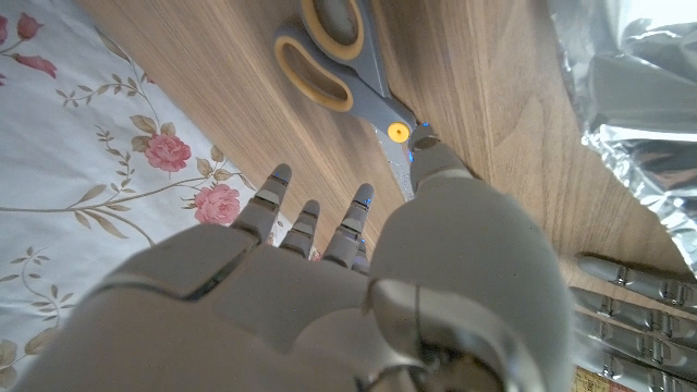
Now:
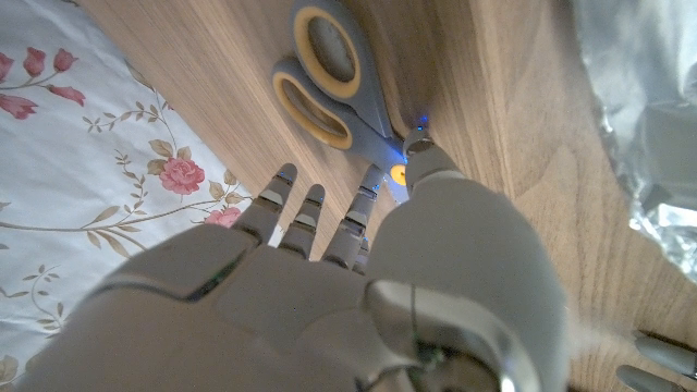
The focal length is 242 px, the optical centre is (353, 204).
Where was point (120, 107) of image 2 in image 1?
[95, 79]
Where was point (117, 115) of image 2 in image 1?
[93, 89]
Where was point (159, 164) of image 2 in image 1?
[143, 141]
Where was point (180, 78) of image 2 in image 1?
[165, 47]
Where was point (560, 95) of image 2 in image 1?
[531, 51]
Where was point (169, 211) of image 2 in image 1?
[158, 189]
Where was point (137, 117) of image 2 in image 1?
[115, 90]
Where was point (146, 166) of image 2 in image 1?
[130, 142]
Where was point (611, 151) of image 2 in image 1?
[569, 87]
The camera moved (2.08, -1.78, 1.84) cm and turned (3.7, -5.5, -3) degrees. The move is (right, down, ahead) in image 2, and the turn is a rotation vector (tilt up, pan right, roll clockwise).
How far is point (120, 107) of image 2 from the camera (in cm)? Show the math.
Same point in image 1: (95, 79)
Lens distortion: small, but non-square pixels can throw off triangulation
Depth by eye ≈ 27.8 cm
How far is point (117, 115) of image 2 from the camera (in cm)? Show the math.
Same point in image 1: (93, 89)
Lens distortion: small, but non-square pixels can throw off triangulation
Depth by eye ≈ 27.7 cm
